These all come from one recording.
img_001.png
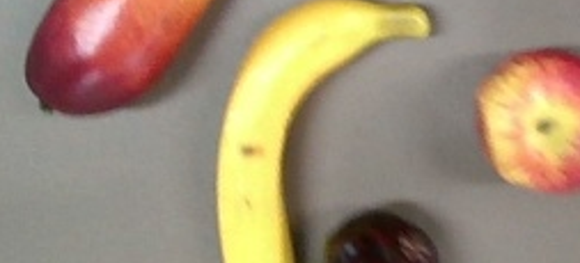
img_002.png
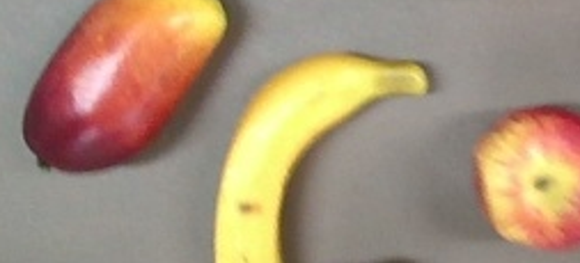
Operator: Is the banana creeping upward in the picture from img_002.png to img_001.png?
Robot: yes
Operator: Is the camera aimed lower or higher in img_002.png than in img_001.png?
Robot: higher
